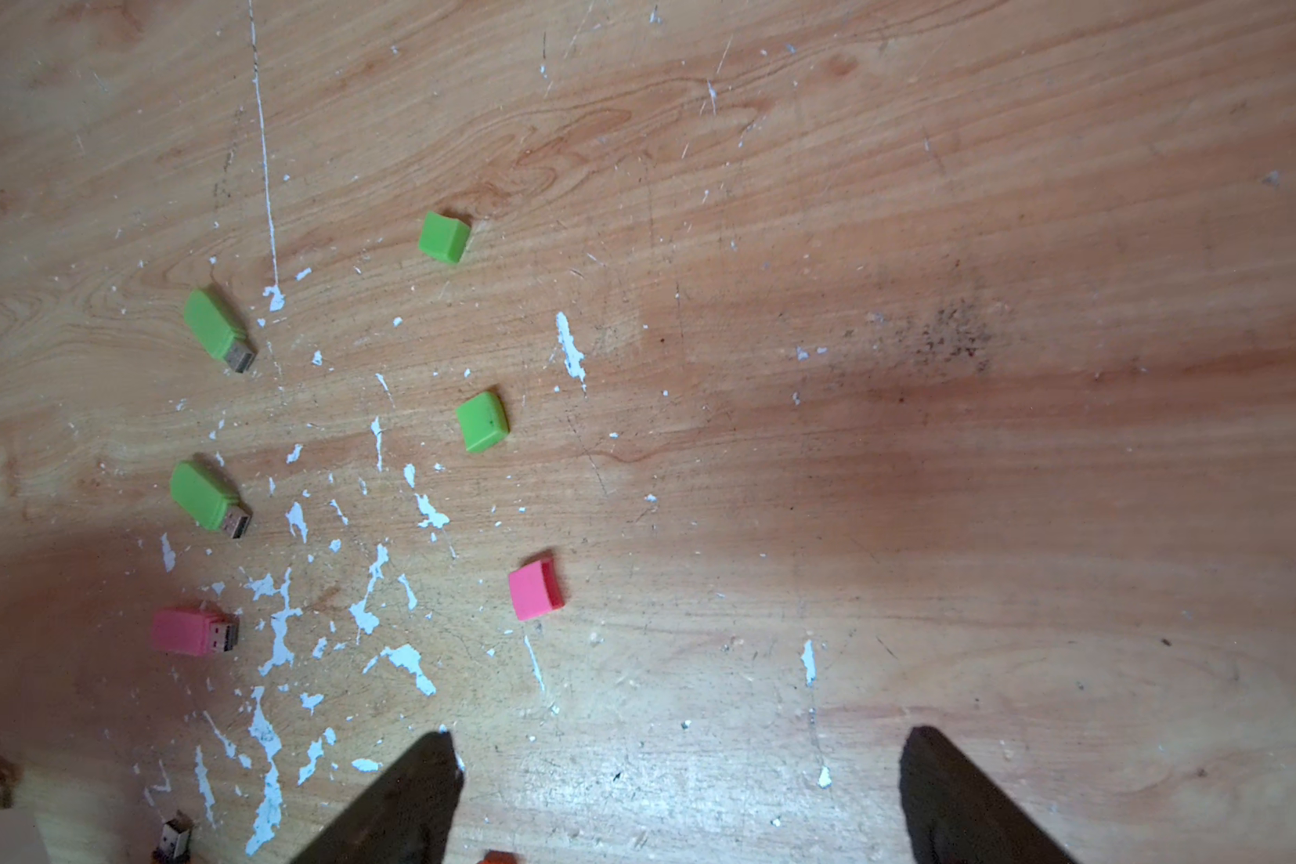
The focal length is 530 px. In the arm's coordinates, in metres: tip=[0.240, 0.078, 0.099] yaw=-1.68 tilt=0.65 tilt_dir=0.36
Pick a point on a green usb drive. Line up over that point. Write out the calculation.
Green usb drive: pixel (199, 491)
Going straight down, the gripper lands at: (770, 650)
Offset right in the picture ≈ -0.285 m
Offset up in the picture ≈ 0.051 m
Picture right, in the arm's axes = (cos(yaw), sin(yaw)) = (cos(-1.68), sin(-1.68)) = (-0.109, -0.994)
Picture up, in the arm's axes = (-sin(yaw), cos(yaw)) = (0.994, -0.109)
Move = offset right × picture right + offset up × picture up = -0.285 × (-0.109, -0.994) + 0.051 × (0.994, -0.109) = (0.082, 0.278) m
Target = tip + move = (0.240, 0.078) + (0.082, 0.278) = (0.322, 0.356) m
Length of the move = √(0.082² + 0.278²) = 0.290 m
Lined up before moving (within 0.02 m)? 0.290 ≥ 0.02, so no
